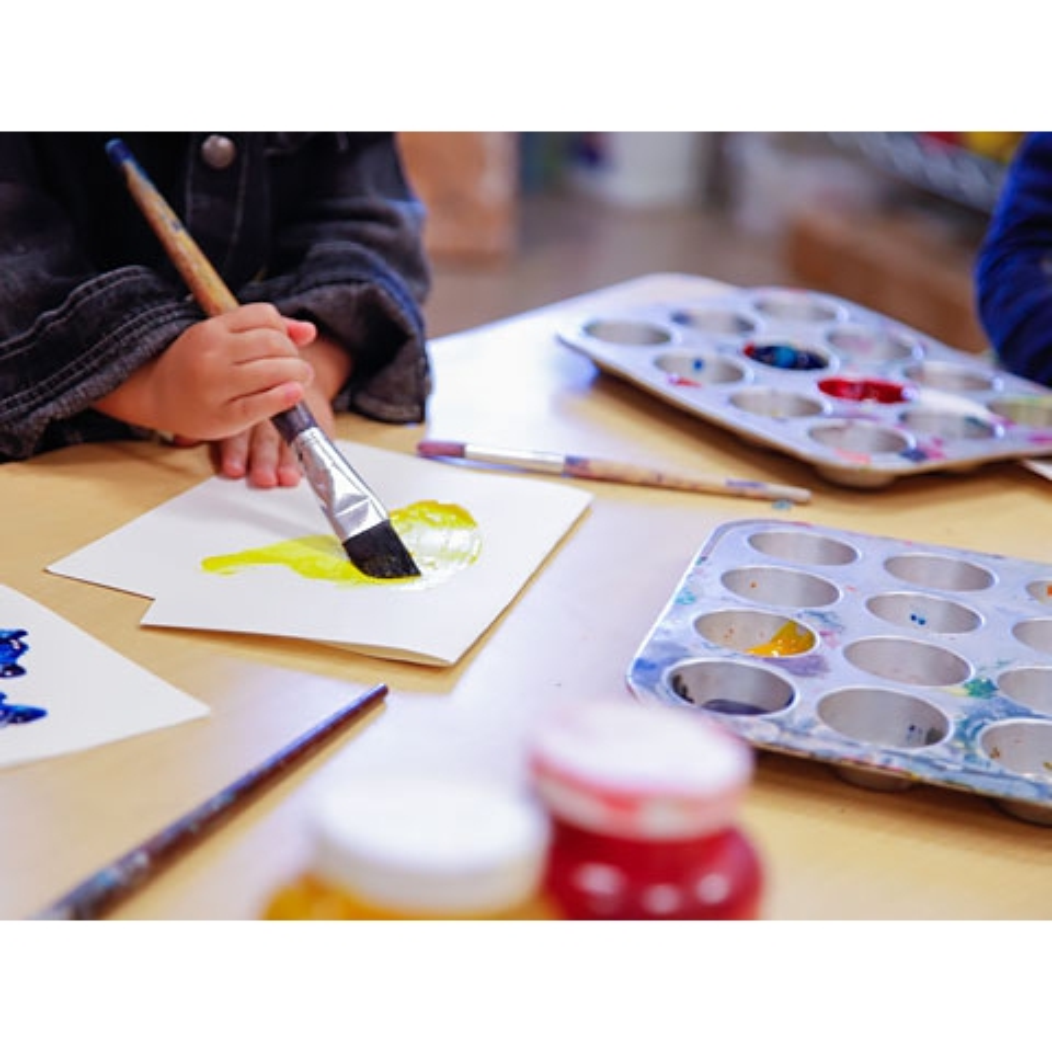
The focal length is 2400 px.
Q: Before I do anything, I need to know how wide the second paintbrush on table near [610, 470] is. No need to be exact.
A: 0.01 metres
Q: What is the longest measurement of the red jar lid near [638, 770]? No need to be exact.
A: 0.07 metres
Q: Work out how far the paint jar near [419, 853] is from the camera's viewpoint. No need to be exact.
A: 0.74 metres
